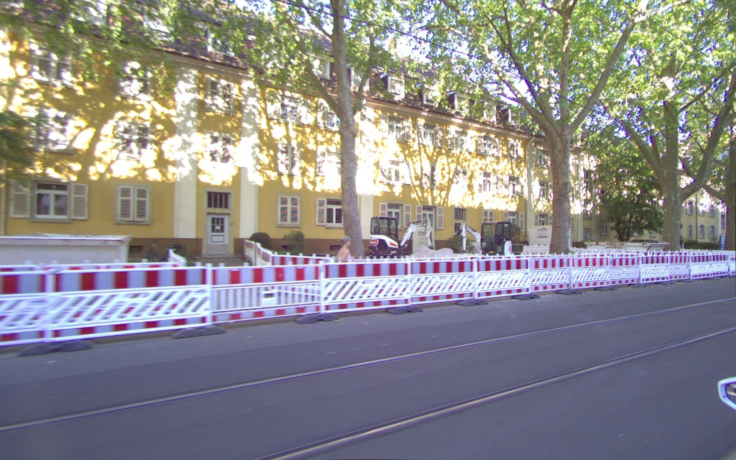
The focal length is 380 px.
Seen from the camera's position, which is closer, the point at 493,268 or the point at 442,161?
the point at 493,268

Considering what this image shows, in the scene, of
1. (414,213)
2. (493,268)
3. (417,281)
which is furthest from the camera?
(414,213)

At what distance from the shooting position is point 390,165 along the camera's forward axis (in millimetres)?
26138

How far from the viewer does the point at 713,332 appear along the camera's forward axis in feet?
20.4

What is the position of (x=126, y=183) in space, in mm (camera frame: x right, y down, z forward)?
(-11748, -2282, 18165)

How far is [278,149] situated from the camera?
21.9 metres

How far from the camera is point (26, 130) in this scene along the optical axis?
642 inches

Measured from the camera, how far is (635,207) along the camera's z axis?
119 feet

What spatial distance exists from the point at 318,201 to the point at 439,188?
32.1 ft

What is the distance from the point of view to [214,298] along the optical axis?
6.41 metres

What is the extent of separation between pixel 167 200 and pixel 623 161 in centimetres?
3800

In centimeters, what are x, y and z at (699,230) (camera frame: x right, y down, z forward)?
(4586, -33, 5263)

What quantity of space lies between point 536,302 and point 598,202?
32641 mm

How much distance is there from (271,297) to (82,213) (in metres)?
15.5

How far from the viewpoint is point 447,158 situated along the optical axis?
93.8 feet

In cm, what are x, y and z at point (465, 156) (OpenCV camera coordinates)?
(738, -569, 2951)

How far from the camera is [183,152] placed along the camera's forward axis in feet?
63.3

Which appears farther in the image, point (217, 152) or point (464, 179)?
point (464, 179)

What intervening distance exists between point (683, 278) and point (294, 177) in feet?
63.3

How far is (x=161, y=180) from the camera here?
1894cm

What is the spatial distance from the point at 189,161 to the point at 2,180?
7087 mm

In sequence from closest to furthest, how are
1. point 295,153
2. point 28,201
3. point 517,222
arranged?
point 28,201 → point 295,153 → point 517,222

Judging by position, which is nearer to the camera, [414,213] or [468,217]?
[414,213]
